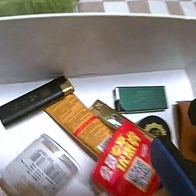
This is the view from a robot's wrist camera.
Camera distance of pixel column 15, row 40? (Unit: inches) 5.5 in
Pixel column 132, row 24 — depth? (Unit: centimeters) 15.2 cm
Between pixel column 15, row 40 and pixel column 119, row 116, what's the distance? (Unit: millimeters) 126 mm
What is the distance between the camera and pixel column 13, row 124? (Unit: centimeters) 20.8 cm
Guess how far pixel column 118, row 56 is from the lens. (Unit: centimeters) 20.5 cm
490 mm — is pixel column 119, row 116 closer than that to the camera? Yes
